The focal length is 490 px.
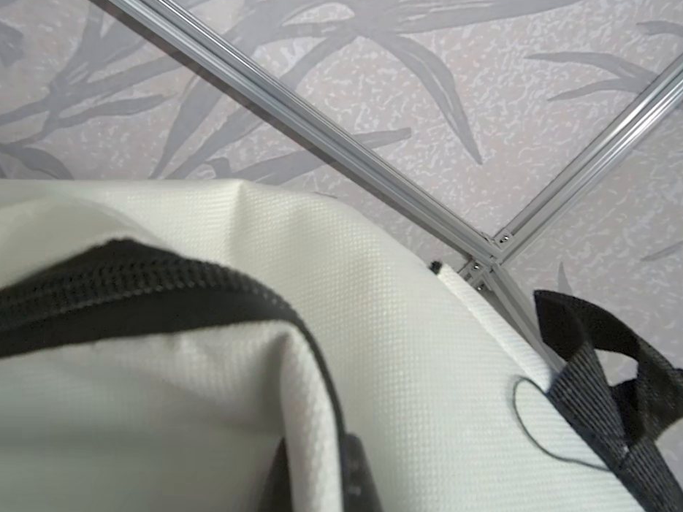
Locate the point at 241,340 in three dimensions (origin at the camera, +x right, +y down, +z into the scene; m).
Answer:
(-0.017, 0.013, 0.086)

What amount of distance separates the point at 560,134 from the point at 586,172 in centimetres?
7.0

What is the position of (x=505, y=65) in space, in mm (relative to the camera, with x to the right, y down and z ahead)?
(211, -233, 619)

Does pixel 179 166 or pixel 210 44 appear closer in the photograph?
pixel 210 44

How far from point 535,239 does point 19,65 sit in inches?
28.68

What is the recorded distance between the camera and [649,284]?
668 mm

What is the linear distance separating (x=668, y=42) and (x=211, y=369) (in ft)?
2.66

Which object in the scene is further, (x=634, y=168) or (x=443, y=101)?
(x=634, y=168)

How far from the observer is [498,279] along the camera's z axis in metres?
0.79

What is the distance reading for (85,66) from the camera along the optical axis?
47.5 cm

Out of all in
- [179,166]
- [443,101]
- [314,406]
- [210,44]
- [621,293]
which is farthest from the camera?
[621,293]

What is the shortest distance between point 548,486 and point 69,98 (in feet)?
1.77

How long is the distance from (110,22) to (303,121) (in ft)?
0.72

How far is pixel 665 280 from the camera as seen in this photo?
657 millimetres

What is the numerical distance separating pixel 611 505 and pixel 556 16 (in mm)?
609

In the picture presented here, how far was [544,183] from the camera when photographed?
30.57 inches

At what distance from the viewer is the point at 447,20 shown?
55.6 cm

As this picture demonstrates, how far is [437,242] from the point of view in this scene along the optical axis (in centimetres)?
79.4

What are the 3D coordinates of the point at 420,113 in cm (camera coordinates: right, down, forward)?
(10.2, -17.6, 62.8)

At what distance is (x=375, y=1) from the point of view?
51.8cm

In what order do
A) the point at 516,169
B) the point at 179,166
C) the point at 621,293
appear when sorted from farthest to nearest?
the point at 516,169
the point at 621,293
the point at 179,166

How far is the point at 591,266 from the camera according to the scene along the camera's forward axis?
0.73 meters

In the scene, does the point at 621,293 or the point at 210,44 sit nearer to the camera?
the point at 210,44
